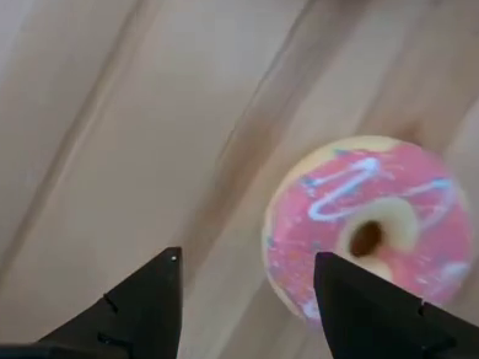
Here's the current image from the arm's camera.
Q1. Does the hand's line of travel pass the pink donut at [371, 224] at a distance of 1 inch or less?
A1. no

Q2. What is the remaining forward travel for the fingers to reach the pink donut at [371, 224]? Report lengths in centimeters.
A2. Something like 4.8 centimeters.

